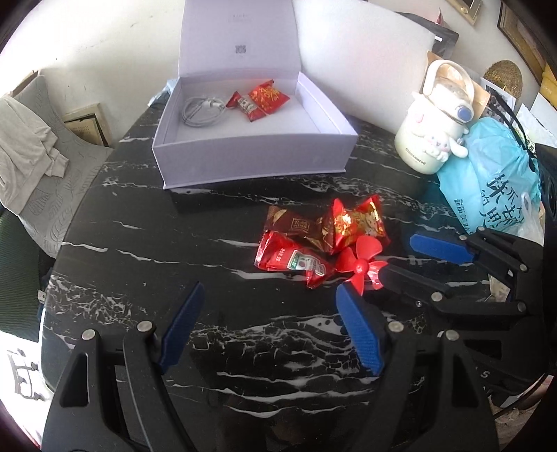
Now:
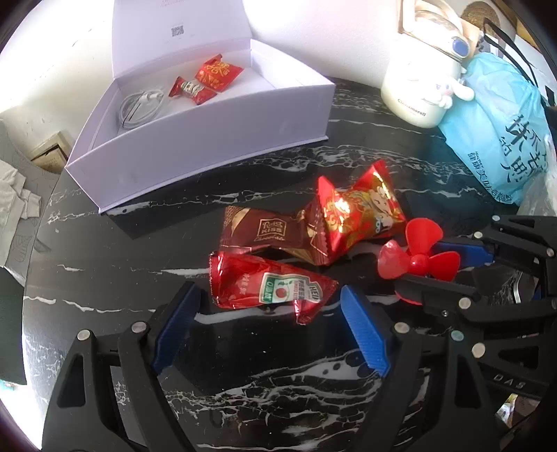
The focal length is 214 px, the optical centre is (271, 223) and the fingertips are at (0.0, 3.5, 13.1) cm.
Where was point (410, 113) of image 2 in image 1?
[413, 161]
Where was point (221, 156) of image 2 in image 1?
[269, 170]
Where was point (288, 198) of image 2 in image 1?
[312, 208]
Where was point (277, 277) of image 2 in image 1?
[301, 255]
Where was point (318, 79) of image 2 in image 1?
[347, 128]
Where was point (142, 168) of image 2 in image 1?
[210, 165]
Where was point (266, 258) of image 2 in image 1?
[295, 242]
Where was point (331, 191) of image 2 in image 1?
[341, 208]
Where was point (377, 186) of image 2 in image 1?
[371, 211]
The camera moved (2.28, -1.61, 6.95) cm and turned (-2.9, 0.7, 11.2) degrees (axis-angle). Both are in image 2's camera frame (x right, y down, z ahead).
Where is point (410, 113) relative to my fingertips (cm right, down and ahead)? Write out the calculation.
Same point in image 1: (413, 161)
Lens distortion: too large to triangulate
Depth by eye ≈ 19.7 cm
Right of the camera ≈ 17.3 cm
Down from the camera ≈ -13.5 cm
From the fingertips = (right, down, depth) - fingertips = (17.3, -13.5, 19.7) - (0.0, 3.5, 13.1) = (17.3, -17.0, 6.6) cm
Between the fingers? no
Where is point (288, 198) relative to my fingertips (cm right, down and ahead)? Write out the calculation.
Same point in image 1: (312, 208)
Lens distortion: small
Without the rotation = (312, 208) rotated by (2.9, -0.7, -11.2) degrees = (305, 190)
Disparity in x = 305 - 288 = 17 px
Pixels from centre = 305 - 271 = 34 px
Depth = (focal length · move right - pixels from centre · move ahead) / disparity = (214 · 2.28 - 34 · 6.95) / 17 = (487.92 - 236.3) / 17 = 251.62 / 17 = 14.8 cm
Right of the camera = (x - centre x) · depth / focal length = (288 - 271) · 14.8 / 214 = 1.2 cm
Down from the camera = (y - centre y) · depth / focal length = (198 - 223) · 14.8 / 214 = -1.7 cm
From the fingertips = (right, down, depth) - fingertips = (1.2, -1.7, 14.8) - (0.0, 3.5, 13.1) = (1.2, -5.2, 1.7) cm
Between the fingers? no
